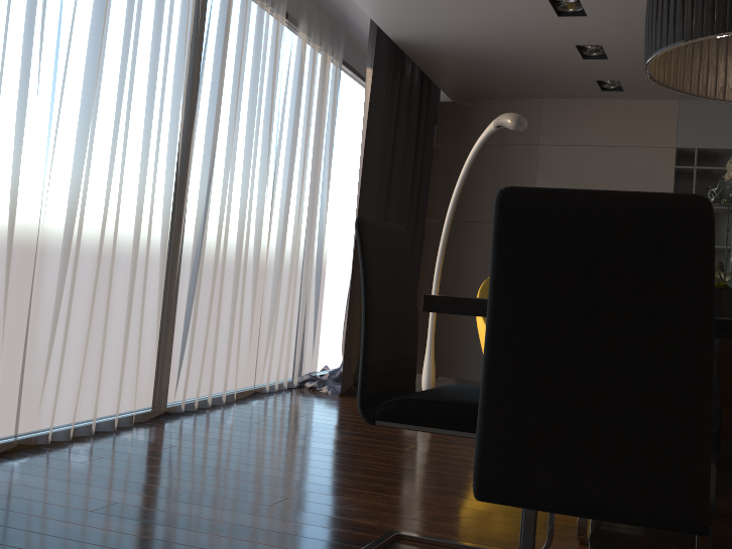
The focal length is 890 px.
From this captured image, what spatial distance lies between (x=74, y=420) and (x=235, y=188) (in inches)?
70.9

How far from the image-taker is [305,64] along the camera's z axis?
591cm

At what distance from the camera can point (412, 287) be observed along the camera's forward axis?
2748 millimetres

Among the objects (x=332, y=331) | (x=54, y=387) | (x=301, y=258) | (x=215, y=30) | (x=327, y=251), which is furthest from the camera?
(x=332, y=331)

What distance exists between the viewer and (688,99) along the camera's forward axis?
705 centimetres

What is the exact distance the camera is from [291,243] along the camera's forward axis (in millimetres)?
6042

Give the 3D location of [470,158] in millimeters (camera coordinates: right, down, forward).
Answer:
(641, -713, 5392)

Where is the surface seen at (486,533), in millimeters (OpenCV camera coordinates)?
(391, 838, 2899)

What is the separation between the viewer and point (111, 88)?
3.97 m

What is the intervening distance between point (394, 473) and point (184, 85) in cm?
221

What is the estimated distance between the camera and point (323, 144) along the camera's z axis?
21.1ft

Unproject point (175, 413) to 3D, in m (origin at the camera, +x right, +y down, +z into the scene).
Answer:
(-1.01, 0.74, 4.89)

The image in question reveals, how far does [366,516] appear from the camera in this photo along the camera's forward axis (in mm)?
3023

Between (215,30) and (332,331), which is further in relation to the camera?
(332,331)

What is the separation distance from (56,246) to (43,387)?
57 cm

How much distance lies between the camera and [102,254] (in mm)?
4062

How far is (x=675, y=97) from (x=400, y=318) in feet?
17.3

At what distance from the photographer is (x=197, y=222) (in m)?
4.77

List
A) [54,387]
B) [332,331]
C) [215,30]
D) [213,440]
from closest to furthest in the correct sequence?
[54,387] < [213,440] < [215,30] < [332,331]

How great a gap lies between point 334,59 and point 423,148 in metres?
1.51

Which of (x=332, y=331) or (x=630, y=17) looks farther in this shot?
(x=332, y=331)

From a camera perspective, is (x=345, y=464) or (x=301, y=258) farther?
(x=301, y=258)

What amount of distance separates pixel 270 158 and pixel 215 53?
38.5 inches
